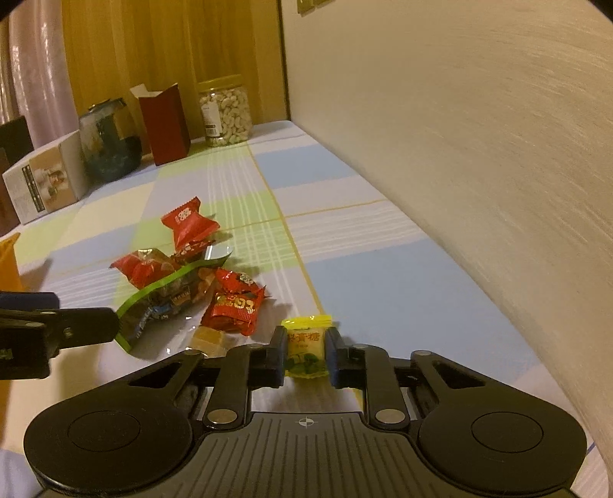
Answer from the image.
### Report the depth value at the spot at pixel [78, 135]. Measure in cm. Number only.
41.9

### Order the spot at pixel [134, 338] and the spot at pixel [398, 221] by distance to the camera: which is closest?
spot at pixel [134, 338]

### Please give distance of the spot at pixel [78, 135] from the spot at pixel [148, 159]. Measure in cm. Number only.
18.3

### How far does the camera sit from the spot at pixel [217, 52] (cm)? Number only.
47.6

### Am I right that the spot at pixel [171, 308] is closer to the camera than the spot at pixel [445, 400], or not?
No

